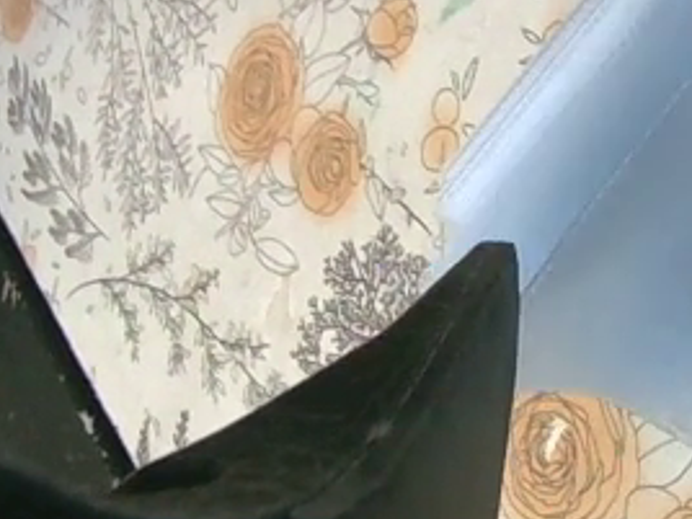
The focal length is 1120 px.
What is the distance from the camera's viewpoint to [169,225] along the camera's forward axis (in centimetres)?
35.7

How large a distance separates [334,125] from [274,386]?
69 mm

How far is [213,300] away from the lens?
334mm

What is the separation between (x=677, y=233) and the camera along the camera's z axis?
6.00 inches

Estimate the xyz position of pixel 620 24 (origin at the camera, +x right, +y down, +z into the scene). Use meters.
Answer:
(0.036, -0.031, 0.141)

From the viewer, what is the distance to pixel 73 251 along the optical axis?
40.3 centimetres

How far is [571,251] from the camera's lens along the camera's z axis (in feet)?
0.506

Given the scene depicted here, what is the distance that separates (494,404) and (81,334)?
28.2 centimetres

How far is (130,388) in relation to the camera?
36.4cm

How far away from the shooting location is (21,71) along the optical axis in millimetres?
453

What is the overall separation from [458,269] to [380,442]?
5.1 cm

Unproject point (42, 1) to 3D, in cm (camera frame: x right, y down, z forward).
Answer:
(-11.0, -9.8, 44.7)

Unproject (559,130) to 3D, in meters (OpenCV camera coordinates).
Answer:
(0.028, -0.017, 0.148)

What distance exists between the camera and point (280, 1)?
1.062 ft

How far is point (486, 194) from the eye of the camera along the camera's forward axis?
15.6cm
